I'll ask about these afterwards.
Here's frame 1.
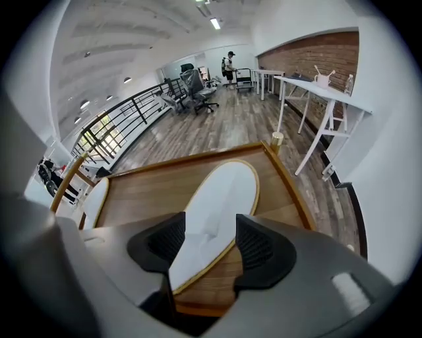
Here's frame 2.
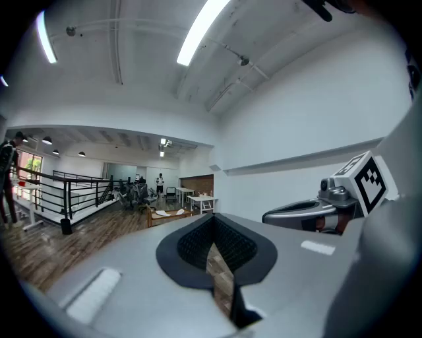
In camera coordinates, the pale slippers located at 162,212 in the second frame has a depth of 132 cm.
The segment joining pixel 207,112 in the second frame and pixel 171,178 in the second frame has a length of 473 cm.
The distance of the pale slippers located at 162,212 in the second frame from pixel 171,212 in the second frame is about 15 cm.
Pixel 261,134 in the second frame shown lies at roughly 166 cm from the camera.
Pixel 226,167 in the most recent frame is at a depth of 240 cm.
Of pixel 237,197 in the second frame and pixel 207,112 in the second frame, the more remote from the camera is pixel 207,112 in the second frame.
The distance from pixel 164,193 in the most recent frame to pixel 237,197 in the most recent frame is 483 cm.
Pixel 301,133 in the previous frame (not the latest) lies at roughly 114 cm from the camera.
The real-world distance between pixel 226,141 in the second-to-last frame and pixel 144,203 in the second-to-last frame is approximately 129 cm.
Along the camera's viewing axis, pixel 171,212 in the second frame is 144 cm out.
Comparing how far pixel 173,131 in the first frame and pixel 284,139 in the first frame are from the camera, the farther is pixel 173,131 in the first frame.
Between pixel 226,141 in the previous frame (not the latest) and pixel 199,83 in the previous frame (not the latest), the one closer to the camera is pixel 226,141 in the previous frame (not the latest).
